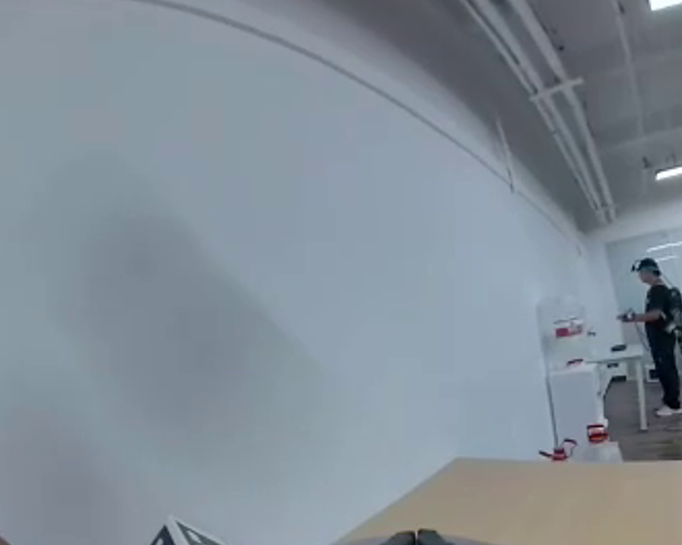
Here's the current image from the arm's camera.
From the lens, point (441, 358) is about 94 cm away.
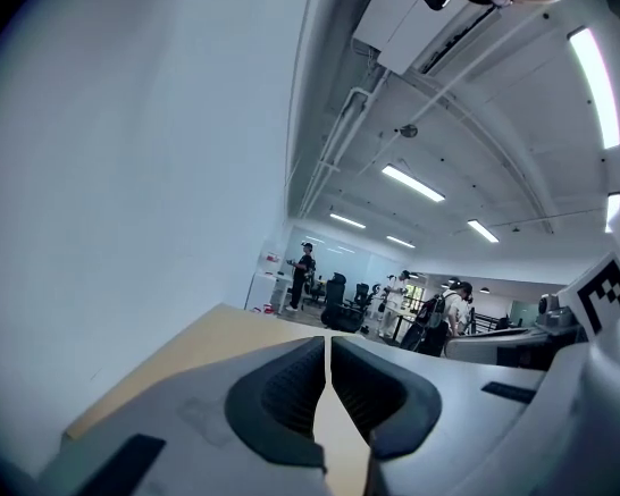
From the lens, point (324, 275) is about 503 cm away.
